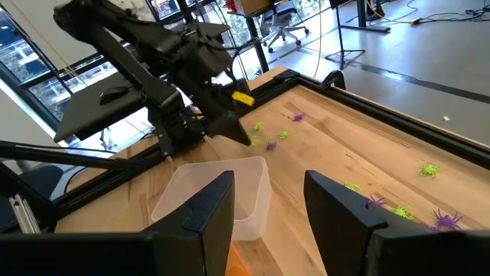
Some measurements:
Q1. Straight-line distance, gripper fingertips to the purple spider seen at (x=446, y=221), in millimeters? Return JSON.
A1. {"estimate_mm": 328}

